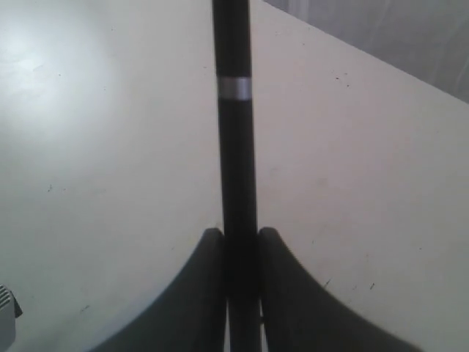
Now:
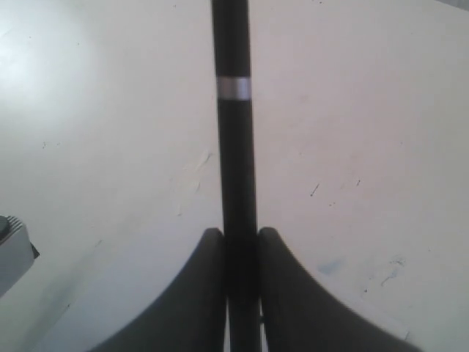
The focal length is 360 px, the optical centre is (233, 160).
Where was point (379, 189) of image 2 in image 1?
[402, 298]
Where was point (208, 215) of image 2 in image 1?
hidden
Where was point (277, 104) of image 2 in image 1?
[300, 182]
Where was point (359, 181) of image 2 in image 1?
[380, 285]
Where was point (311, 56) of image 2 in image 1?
[341, 137]
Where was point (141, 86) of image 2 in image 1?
[165, 139]
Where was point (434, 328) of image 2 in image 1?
out of view
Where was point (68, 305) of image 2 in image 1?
out of view
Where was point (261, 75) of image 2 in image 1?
[287, 149]
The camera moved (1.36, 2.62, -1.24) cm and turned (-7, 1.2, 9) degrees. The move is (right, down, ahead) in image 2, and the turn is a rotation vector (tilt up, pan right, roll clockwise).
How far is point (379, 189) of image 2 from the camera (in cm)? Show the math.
Match in image 1: (402, 298)
Lens distortion: small
With the camera's turn undone = (402, 298) rotated by (7, -1.2, -9) degrees = (403, 223)
Disparity in y = 223 - 189 = 34 px
Pixels from centre = 223 - 160 = 63 px
Depth = (focal length × move down - pixels from centre × move ahead) / disparity = (360 × 2.62 - 63 × (-1.24)) / 34 = (943.2 - (-78.12)) / 34 = 1021.32 / 34 = 30.0 cm
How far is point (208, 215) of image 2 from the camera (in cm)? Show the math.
Match in image 1: hidden, so can't triangulate
Depth ≈ 31.8 cm
